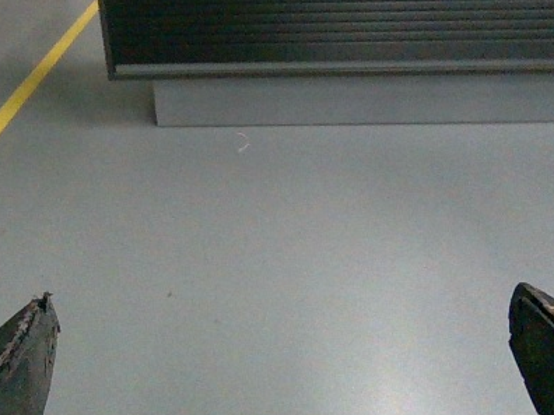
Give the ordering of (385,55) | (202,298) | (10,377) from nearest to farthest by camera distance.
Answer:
1. (10,377)
2. (202,298)
3. (385,55)

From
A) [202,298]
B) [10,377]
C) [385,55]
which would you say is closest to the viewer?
[10,377]

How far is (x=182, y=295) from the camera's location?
96.1 cm

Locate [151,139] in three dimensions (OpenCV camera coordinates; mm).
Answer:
(-318, -175, 1402)

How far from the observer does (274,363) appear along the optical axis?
0.851 metres

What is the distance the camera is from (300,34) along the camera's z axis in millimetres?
1251

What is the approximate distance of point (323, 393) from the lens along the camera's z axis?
81.4cm

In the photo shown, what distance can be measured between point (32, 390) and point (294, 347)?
0.812 meters

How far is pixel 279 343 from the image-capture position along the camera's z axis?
884 mm

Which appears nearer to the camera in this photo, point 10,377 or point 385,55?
point 10,377

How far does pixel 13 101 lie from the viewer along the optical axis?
1.568 meters

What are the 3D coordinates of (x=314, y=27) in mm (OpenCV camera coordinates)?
(81, -404, 1246)

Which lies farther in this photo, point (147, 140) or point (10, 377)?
point (147, 140)

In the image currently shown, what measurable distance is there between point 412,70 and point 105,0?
0.713 metres

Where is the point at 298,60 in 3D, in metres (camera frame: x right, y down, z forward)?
(0.048, -0.340, 1.288)

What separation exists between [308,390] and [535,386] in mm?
754

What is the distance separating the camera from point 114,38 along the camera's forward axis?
1.247m

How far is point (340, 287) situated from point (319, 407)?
9.68 inches

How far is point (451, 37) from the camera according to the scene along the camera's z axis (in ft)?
4.214

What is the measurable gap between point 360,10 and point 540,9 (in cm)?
40.2

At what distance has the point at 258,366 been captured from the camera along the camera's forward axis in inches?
33.25

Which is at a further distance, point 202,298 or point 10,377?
point 202,298

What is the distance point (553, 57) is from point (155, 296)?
1.050 metres
